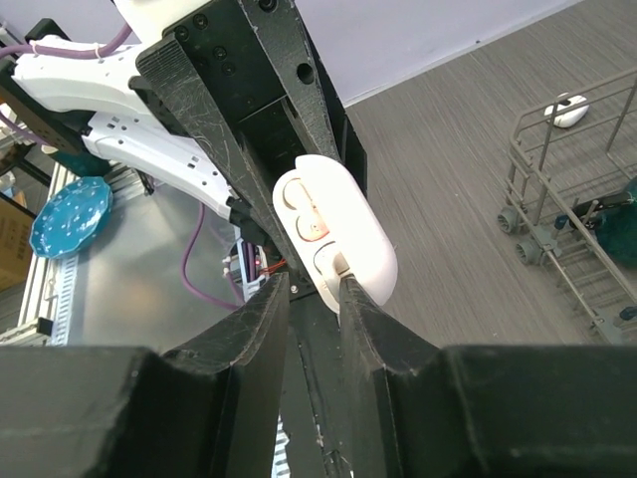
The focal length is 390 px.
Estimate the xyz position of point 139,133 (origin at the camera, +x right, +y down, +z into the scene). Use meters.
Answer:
(-0.215, -0.125, 0.463)

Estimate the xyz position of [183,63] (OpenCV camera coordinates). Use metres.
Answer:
(-0.059, -0.076, 0.167)

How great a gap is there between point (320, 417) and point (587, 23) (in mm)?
727

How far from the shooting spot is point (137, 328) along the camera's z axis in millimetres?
622

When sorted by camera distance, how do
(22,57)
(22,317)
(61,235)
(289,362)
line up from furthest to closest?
(61,235)
(22,317)
(289,362)
(22,57)

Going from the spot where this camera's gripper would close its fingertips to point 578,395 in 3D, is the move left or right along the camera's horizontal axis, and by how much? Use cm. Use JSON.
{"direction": "right", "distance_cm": 2.4}

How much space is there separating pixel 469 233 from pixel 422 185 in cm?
10.5

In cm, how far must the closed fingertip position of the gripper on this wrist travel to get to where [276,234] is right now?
3.3

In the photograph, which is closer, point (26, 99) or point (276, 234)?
point (276, 234)

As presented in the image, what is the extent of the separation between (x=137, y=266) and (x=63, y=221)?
0.826 ft

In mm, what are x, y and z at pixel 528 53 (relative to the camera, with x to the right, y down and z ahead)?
(343, -305, 635)

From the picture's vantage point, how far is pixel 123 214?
771mm

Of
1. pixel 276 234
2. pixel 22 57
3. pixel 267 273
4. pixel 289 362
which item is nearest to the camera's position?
pixel 276 234

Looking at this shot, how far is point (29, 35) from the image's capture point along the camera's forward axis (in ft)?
1.287

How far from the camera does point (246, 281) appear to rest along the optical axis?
1.952ft

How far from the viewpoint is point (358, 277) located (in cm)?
13.9

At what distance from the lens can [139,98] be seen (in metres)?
0.323

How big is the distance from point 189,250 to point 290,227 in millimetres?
528

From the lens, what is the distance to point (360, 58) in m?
0.732

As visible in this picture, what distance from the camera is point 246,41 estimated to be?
179 millimetres

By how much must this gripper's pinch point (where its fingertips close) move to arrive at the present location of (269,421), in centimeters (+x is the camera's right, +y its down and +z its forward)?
(-1.0, 2.8, -5.3)

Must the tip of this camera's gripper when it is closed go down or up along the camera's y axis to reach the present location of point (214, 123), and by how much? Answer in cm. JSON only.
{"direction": "up", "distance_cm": 6.9}

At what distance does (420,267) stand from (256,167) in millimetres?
389

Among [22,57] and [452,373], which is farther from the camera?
[22,57]

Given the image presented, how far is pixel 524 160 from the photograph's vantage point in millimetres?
375

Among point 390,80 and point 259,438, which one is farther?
point 390,80

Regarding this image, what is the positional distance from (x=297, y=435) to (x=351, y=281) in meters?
0.399
